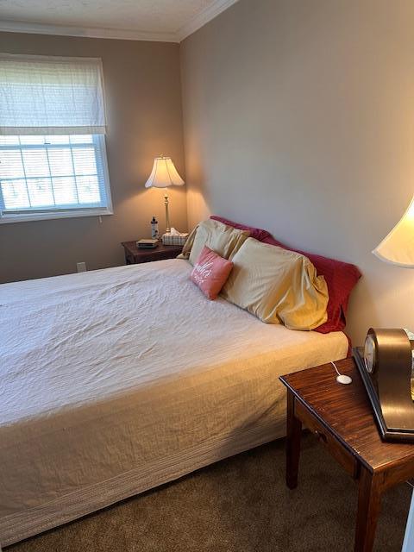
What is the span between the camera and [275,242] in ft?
8.29

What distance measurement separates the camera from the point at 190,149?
381cm

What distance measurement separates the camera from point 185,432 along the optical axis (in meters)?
1.64

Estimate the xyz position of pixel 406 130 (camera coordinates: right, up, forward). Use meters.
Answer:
(0.84, 0.61, 1.58)

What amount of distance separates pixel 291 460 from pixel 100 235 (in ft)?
9.60

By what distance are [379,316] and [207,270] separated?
3.63 feet

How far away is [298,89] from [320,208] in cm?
70

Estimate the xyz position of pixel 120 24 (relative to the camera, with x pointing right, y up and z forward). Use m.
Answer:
(-0.75, 2.17, 3.23)

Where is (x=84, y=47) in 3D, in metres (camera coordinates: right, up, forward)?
(-1.10, 2.05, 3.35)

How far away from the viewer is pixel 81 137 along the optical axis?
3570 mm

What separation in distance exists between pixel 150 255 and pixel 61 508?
7.33 ft

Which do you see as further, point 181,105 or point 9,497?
point 181,105

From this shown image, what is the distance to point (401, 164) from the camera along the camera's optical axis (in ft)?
5.32

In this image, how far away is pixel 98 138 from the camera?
361 centimetres

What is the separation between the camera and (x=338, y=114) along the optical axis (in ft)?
6.24

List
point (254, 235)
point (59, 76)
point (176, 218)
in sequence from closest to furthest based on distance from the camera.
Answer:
point (254, 235) → point (59, 76) → point (176, 218)

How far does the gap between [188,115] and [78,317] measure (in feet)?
8.01

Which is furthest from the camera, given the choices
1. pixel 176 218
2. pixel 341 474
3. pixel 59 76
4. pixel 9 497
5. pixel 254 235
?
pixel 176 218

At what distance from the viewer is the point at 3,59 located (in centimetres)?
311

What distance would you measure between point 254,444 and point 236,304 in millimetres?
797

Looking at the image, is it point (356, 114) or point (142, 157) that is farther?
point (142, 157)

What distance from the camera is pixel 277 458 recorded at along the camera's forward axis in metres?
1.84

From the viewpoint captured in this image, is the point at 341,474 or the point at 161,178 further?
the point at 161,178
